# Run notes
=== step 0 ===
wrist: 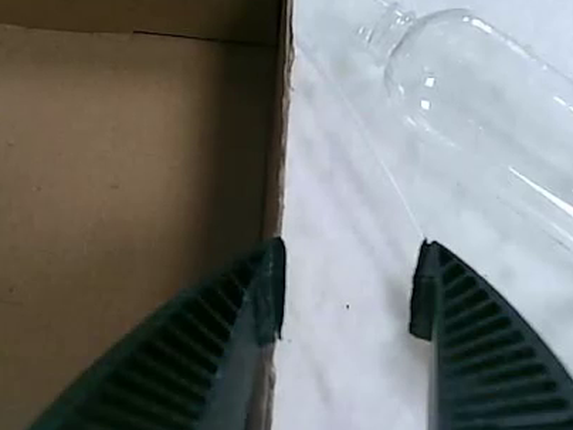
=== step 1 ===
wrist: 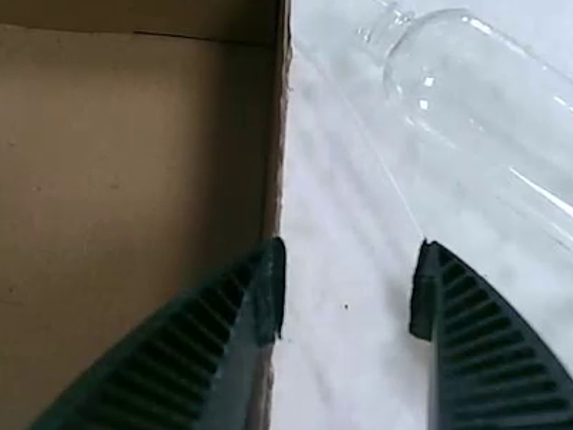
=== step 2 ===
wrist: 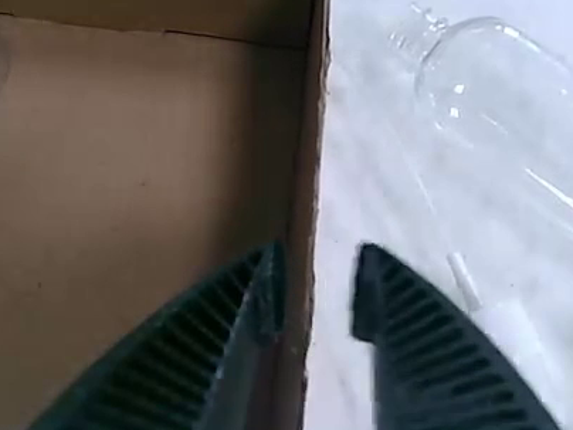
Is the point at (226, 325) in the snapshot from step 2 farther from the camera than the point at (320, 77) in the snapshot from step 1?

nope

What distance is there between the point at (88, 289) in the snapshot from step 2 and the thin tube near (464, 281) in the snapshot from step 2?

approximately 0.112 m

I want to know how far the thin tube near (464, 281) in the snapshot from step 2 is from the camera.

approximately 0.195 m

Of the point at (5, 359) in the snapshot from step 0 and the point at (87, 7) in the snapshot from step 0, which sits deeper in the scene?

the point at (87, 7) in the snapshot from step 0

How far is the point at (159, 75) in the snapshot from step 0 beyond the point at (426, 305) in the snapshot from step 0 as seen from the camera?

approximately 0.093 m

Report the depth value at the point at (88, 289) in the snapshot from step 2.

approximately 0.191 m

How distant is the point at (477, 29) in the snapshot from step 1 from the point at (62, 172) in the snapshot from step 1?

approximately 0.156 m

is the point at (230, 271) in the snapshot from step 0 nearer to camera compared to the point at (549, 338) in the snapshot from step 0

yep

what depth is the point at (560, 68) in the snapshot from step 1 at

approximately 0.230 m

